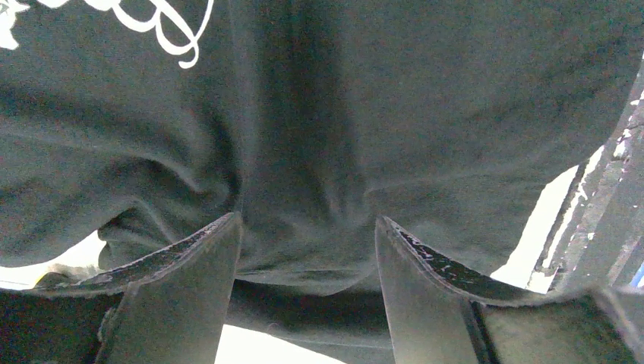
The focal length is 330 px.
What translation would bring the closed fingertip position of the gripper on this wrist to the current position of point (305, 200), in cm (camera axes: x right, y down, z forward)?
(-0.2, -0.9, 2.0)

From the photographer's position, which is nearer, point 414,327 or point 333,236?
point 414,327

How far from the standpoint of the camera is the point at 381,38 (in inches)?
5.57

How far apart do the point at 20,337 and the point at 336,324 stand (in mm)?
178

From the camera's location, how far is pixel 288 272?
0.618 feet

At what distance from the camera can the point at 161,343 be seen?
7.5 centimetres

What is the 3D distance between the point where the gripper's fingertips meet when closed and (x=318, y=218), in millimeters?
25

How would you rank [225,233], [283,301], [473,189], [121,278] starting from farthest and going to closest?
[283,301] → [473,189] → [225,233] → [121,278]

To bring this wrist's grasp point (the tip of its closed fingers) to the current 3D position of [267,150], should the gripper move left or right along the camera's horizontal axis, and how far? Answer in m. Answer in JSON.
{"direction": "left", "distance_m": 0.019}

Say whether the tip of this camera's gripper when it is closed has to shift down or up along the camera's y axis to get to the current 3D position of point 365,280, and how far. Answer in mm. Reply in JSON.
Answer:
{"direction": "down", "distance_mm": 42}

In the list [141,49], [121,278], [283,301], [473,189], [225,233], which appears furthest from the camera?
[283,301]

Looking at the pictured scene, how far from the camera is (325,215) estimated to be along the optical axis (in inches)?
6.87

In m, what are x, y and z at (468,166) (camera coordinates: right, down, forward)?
(0.076, -0.009, 0.167)

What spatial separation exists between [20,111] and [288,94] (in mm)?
120

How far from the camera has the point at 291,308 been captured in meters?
0.201

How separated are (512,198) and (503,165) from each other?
0.022m

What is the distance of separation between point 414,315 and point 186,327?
62 mm

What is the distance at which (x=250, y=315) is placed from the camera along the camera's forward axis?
194 mm

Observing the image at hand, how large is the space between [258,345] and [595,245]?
222mm

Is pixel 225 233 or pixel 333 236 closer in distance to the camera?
pixel 225 233

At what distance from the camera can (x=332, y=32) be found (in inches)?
5.51

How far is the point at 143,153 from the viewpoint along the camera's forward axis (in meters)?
0.157

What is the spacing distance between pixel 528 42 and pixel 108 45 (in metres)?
0.185

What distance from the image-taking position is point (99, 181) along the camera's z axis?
0.540ft

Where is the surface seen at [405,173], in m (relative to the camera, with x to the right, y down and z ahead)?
(0.043, -0.006, 0.168)

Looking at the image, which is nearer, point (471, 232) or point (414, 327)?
point (414, 327)

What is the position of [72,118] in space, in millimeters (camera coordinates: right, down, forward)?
(-114, -30, 148)
